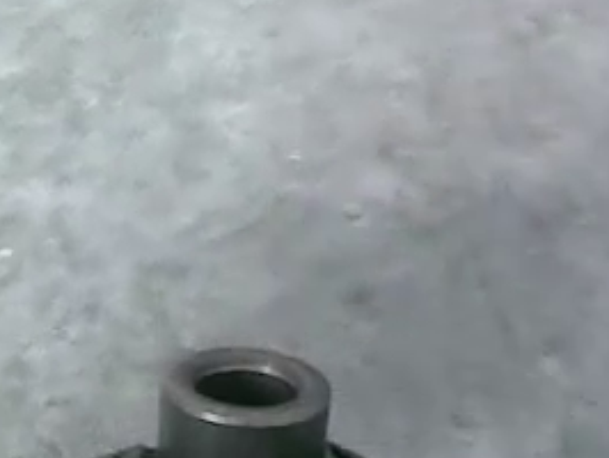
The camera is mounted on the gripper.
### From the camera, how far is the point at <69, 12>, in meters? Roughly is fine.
approx. 0.31 meters

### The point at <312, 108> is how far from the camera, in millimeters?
approx. 278 millimeters

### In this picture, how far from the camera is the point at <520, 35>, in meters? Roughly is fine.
approx. 0.28 meters

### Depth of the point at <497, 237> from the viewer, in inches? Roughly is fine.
approx. 10 inches

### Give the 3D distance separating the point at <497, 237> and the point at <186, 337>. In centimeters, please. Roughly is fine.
approx. 8 centimeters

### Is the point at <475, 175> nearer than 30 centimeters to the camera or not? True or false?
true

